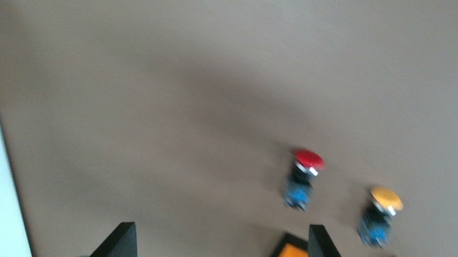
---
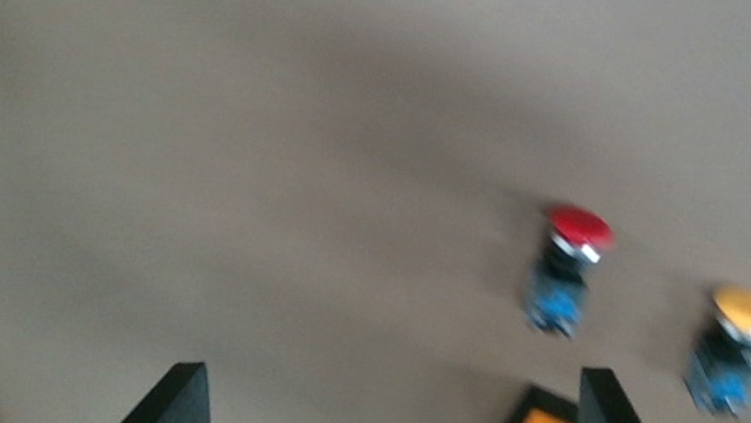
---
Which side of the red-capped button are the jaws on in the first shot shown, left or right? left
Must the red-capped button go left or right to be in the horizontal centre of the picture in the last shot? left
